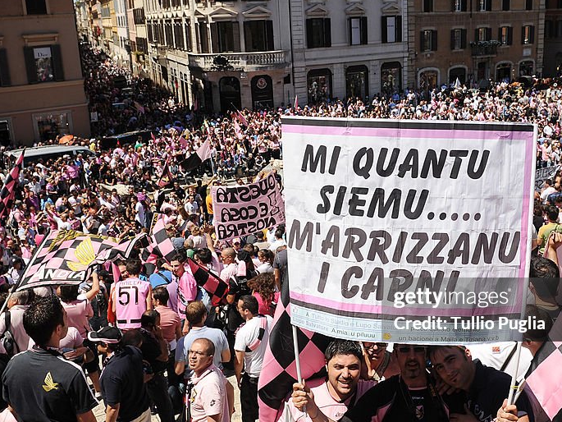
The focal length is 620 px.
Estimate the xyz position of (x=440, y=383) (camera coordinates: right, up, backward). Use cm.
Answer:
(88, -95, -337)

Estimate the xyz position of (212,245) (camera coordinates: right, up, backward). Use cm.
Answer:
(-105, -54, -964)

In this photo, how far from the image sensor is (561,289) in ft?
13.3

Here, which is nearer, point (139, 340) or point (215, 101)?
point (139, 340)

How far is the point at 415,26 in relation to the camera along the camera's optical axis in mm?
41658

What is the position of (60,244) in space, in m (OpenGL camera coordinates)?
(-2.64, -0.40, -7.49)

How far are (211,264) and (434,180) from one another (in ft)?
16.4

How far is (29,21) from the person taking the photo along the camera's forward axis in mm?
29438

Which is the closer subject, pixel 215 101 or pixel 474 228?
pixel 474 228

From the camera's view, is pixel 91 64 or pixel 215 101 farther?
pixel 91 64

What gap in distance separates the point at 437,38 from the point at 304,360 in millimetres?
42181

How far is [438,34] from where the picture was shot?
42.6 meters

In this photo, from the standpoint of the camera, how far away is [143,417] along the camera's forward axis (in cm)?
470

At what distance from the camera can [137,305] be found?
5.25 m

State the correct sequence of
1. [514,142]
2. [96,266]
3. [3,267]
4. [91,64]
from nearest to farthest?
[514,142], [96,266], [3,267], [91,64]

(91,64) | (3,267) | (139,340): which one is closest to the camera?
(139,340)

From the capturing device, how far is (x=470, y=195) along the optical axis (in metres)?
3.00

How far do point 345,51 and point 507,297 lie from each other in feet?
122

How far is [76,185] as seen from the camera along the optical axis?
19488 millimetres

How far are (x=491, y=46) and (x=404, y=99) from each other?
43.1 feet

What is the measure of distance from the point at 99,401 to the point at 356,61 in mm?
35295

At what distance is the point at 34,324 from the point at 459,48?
44.3 meters

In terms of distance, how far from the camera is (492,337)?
3.03 metres
